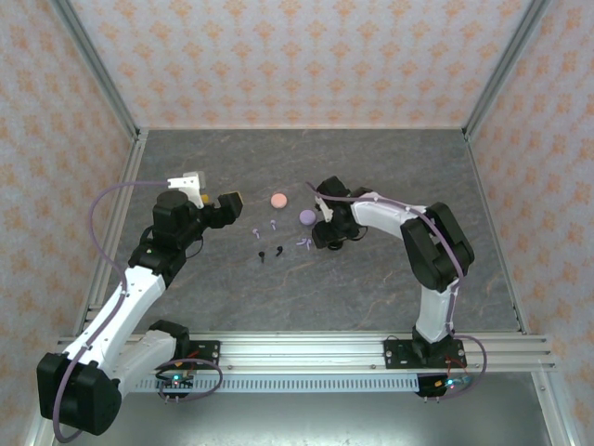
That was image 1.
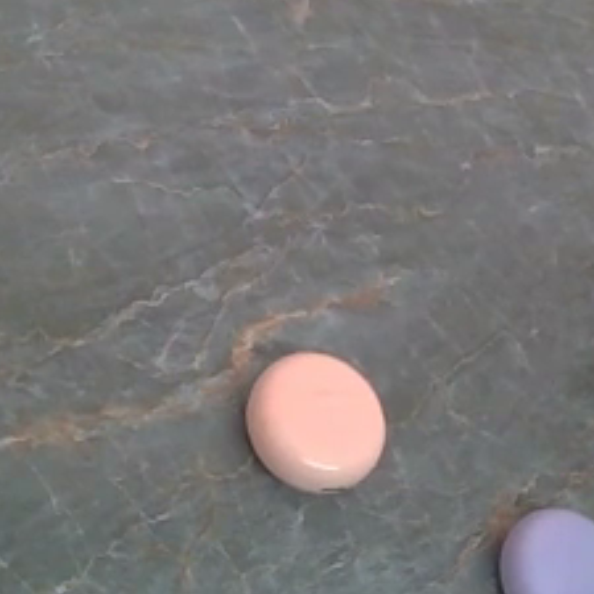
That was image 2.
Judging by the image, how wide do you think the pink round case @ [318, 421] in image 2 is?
1.9 inches
